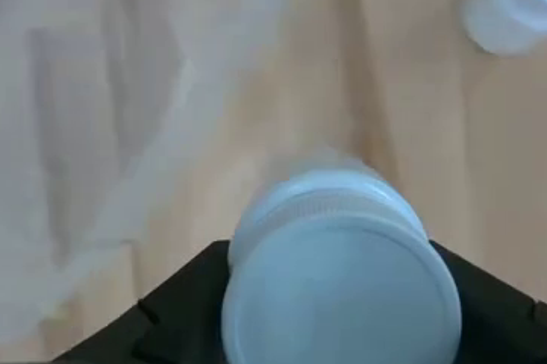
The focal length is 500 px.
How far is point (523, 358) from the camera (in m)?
0.06
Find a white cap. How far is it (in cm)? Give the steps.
Location: (341, 308)
Edges: (225, 303), (458, 303)
Size in pixels = 458 - 225 = 233 px
Real size ~ 3.6 cm
Depth = focal length * real size / size in pixels = 500 * 3.6 / 233 = 7.7 cm
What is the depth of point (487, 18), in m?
0.21
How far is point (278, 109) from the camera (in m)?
0.25
